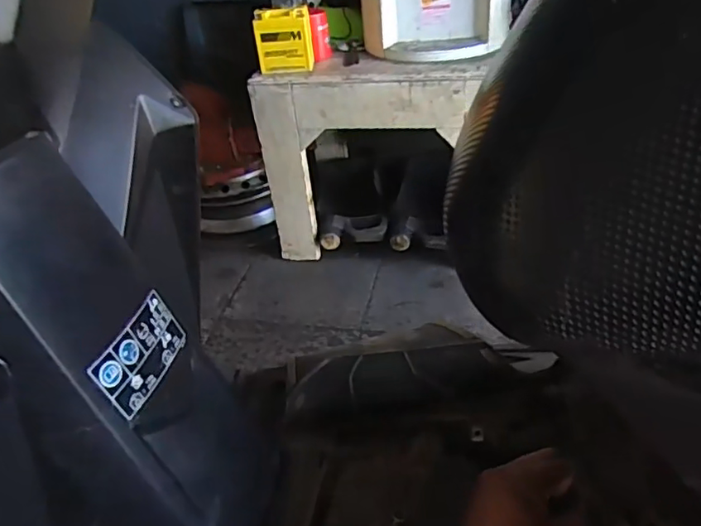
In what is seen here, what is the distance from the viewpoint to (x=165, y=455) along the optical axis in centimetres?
39.1

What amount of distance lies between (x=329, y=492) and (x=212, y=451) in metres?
0.124

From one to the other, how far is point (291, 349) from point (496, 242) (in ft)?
2.874

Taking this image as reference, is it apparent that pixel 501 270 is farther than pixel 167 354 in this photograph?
No

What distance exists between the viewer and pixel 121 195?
0.415 m

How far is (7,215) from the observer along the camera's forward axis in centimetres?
31.1

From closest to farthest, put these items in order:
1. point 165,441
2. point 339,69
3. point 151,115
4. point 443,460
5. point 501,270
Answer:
point 501,270 < point 165,441 < point 151,115 < point 443,460 < point 339,69

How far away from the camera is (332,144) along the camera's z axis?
144.4cm

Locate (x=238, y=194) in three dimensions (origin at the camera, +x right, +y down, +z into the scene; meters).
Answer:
(-0.260, -0.160, 1.300)

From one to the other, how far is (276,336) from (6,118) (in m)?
0.799

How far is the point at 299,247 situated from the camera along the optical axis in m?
1.239

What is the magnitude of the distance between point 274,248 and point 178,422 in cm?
92.1

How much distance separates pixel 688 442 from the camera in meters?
0.200

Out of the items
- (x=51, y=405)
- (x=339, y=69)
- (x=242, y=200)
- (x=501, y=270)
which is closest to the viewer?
(x=501, y=270)

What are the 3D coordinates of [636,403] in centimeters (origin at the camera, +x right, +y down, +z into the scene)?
(10.5, 5.2, 20.2)

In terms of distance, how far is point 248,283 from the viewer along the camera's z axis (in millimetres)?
1199

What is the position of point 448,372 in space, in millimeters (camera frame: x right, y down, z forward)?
(93, 103, 524)

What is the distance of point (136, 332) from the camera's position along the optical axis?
0.375 metres

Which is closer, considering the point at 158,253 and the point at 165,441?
the point at 165,441

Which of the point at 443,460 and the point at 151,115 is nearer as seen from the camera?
the point at 151,115

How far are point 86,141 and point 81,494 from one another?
0.806 ft

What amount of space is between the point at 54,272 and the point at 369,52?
0.882 metres

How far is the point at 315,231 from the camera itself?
1.222m
